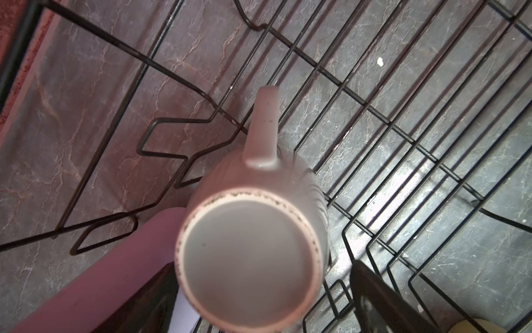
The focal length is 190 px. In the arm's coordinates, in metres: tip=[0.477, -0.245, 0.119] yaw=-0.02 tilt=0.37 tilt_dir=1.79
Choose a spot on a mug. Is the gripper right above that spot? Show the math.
Mug: pixel (252, 249)
Where the gripper would land: (264, 270)
Offset right in the picture ≈ -0.001 m
Offset up in the picture ≈ 0.025 m
Picture right, in the arm's axes = (cos(yaw), sin(yaw)) = (cos(-0.02), sin(-0.02)) = (1.000, -0.020)
Picture up, in the arm's axes = (-sin(yaw), cos(yaw)) = (0.020, 1.000)
Move = offset right · picture right + offset up · picture up = -0.001 · (1.000, -0.020) + 0.025 · (0.020, 1.000) = (-0.001, 0.025) m
Goal = tip + move = (0.477, -0.245) + (-0.001, 0.025) = (0.476, -0.220) m
Length of the move = √((-0.001)² + 0.025²) = 0.025 m
Lined up (within 0.02 m)? 0.025 ≥ 0.02, so no
